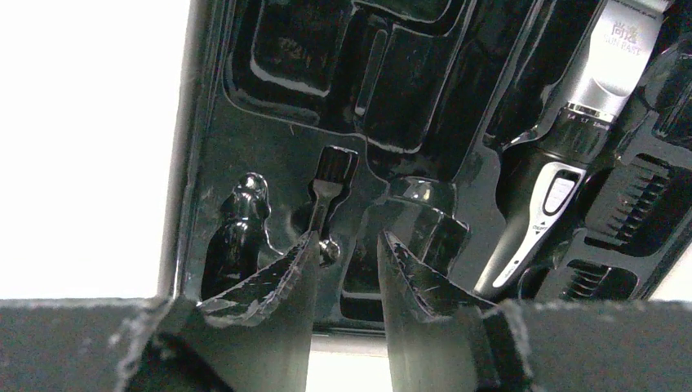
**Should the camera swing right or left to bring the black comb attachment at pixel [632, 200] toward the centre of the view?**
right

**Would it be wrong to say the gripper is to the left of the black comb attachment at pixel [632, 200] in the wrist camera image?**
no

**Nudging the silver-and-black clipper at pixel [571, 139] so it sits nearer the image's vertical centre line means moving it which way, left or right?**
left

**Would at least one of these be false in the camera view: 'the silver-and-black clipper at pixel [571, 139] is right of the gripper', 'the gripper is left of the silver-and-black clipper at pixel [571, 139]'?**
no

